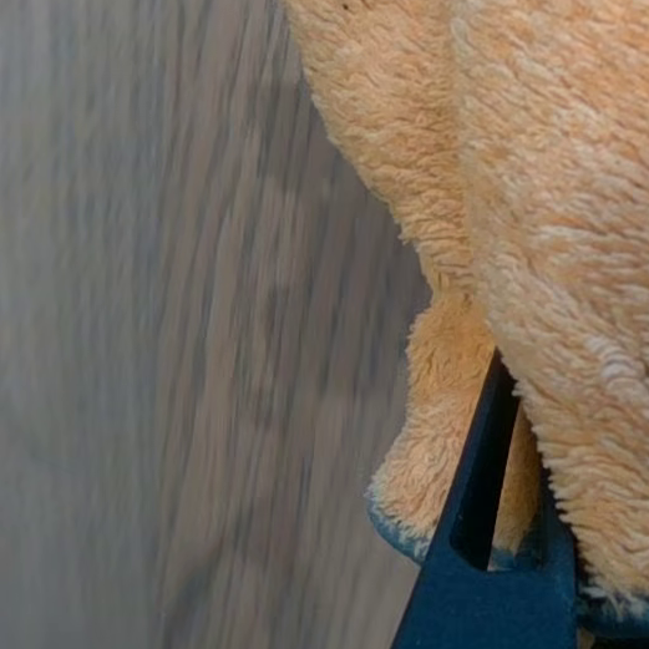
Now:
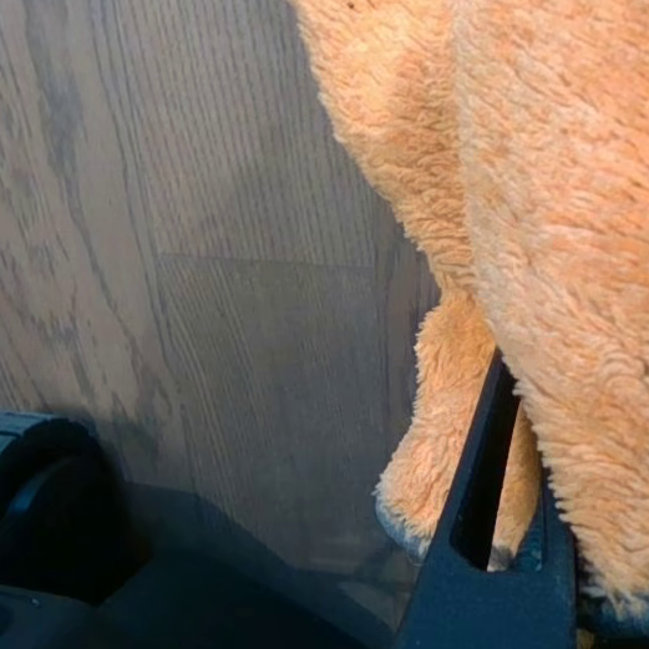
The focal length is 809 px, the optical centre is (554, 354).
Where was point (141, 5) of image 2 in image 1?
out of view
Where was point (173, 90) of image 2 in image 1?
out of view
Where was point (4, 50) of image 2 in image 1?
out of view
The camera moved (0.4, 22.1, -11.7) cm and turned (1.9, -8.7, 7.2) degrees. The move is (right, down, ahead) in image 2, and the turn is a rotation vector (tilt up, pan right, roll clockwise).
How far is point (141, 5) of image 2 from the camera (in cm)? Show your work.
Match in image 1: out of view, so can't triangulate
Depth by eye ≈ 37.1 cm
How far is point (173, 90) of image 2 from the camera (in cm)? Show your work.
Match in image 1: out of view, so can't triangulate
Depth by eye ≈ 38.9 cm
